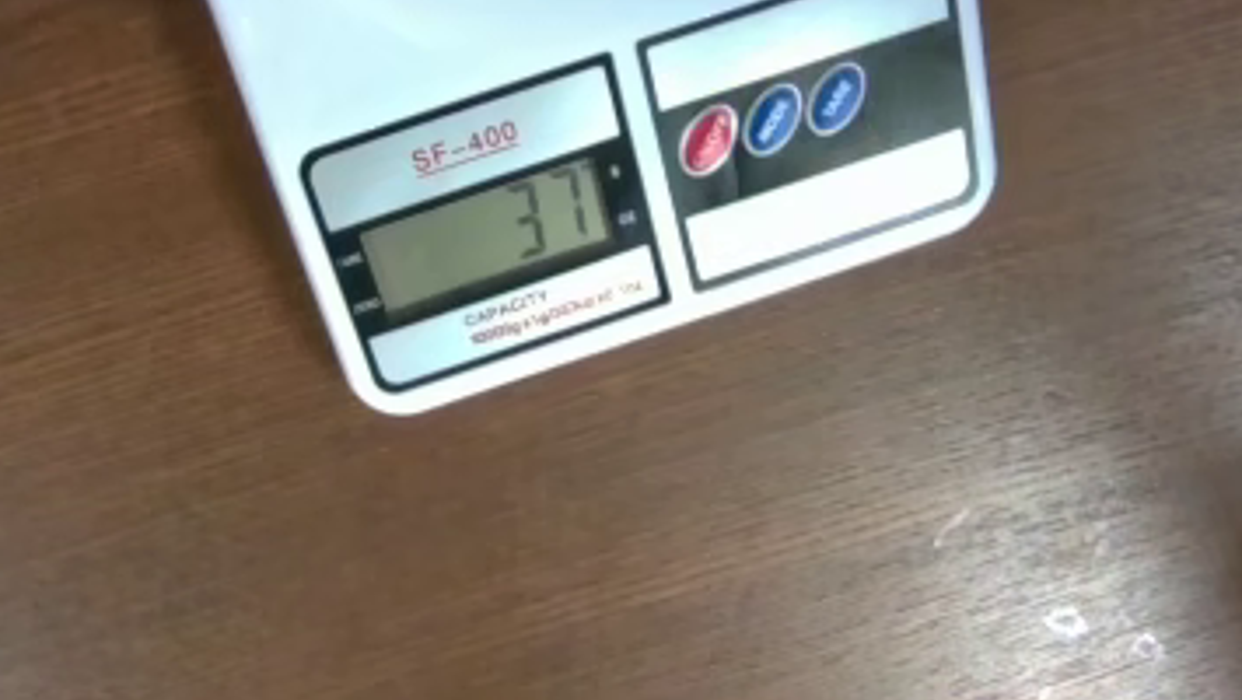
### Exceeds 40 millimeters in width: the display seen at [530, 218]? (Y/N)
N

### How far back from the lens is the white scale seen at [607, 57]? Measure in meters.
0.233 meters

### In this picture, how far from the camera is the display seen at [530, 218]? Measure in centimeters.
24.4 centimeters

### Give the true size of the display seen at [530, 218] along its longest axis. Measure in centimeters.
5.1 centimeters

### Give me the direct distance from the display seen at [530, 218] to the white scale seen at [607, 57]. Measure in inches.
1.4 inches

